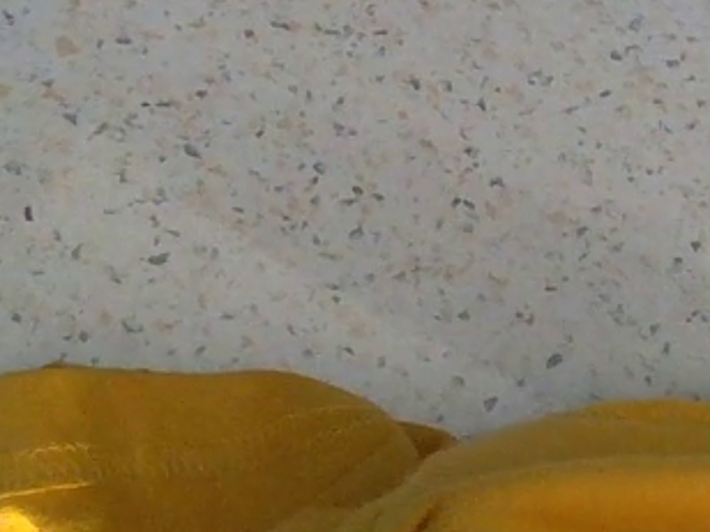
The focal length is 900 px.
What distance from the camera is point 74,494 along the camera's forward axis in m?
0.167

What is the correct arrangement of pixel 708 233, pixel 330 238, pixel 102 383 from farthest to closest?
1. pixel 708 233
2. pixel 330 238
3. pixel 102 383

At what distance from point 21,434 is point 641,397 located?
0.444ft

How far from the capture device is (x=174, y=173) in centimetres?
19.8

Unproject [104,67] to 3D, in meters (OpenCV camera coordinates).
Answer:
(-0.055, -0.044, 0.201)

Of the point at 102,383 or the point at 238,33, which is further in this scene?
the point at 238,33

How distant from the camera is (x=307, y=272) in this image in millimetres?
199

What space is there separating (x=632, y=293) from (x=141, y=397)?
11.6cm

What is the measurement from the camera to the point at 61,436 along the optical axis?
6.73 inches

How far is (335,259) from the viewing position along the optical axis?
201mm

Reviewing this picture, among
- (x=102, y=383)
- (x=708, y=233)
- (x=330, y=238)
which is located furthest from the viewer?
(x=708, y=233)

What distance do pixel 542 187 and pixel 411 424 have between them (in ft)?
0.217

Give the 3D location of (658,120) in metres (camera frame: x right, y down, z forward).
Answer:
(0.077, -0.037, 0.227)

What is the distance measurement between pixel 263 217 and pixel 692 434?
105 mm

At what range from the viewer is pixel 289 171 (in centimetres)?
20.4

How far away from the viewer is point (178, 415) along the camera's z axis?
0.180 m

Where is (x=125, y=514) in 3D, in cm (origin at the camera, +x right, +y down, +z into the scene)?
(-4.3, 4.7, 16.9)

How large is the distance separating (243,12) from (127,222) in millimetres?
57

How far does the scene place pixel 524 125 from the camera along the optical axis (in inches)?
8.62

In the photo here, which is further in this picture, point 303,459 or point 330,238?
point 330,238

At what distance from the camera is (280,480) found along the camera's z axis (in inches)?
7.04

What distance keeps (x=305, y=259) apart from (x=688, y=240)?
3.76 inches
